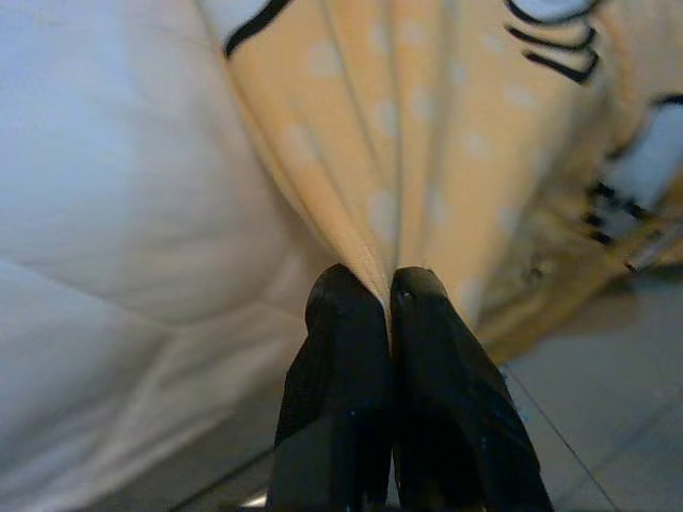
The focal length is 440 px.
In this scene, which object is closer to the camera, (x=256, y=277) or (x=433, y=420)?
(x=433, y=420)

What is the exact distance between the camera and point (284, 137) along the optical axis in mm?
102

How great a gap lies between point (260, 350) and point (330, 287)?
12.9cm

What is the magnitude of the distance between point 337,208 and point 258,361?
0.421 feet

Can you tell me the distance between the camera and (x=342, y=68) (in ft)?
0.360

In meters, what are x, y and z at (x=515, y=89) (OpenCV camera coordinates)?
(0.063, -0.064, 0.161)

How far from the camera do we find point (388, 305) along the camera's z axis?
0.079m

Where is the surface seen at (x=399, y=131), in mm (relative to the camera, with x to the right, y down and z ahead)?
(13, -32, 111)

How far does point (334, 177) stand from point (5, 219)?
0.396 feet

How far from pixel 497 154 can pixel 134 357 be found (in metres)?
0.152

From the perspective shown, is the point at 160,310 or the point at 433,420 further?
the point at 160,310

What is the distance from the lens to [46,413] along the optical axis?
0.160 m

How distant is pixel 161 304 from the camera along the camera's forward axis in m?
0.166

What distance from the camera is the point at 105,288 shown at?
15.5 centimetres

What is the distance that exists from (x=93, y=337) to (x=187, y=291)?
0.036 meters

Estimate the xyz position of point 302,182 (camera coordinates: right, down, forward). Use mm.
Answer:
(-10, -17, 96)

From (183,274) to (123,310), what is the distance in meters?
0.025

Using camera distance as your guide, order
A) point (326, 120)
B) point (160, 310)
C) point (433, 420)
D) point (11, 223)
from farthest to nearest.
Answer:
point (160, 310)
point (11, 223)
point (326, 120)
point (433, 420)

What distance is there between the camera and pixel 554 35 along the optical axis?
0.187 m

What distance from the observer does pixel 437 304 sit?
74 millimetres

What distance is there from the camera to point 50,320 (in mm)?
150

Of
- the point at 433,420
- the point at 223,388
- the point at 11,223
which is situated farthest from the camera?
the point at 223,388

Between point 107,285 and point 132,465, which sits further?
point 132,465
